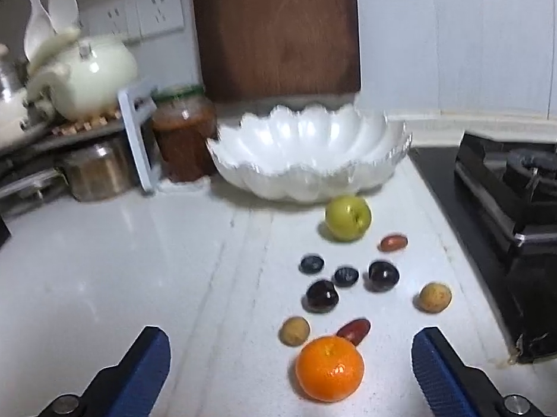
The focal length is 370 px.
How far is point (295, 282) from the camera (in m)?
0.34
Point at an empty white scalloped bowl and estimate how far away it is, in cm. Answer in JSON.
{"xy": [313, 153], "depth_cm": 58.9}
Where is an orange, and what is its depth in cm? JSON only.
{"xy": [329, 368], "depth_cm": 21.6}
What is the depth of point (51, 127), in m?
0.51
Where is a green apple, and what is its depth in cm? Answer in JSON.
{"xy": [348, 217], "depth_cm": 36.1}
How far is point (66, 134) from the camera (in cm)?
46.5
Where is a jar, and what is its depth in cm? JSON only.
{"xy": [183, 139], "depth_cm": 50.3}
